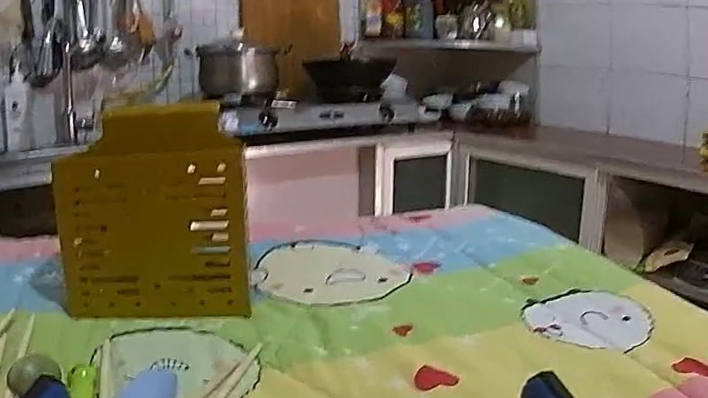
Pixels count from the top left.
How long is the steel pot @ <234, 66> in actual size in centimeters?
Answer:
Approx. 23.0 cm.
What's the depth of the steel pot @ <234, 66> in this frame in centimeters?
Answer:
Approx. 150.4 cm.
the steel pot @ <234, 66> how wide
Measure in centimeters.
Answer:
Approx. 16.2 cm.
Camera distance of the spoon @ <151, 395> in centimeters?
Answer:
Approx. 29.6 cm.
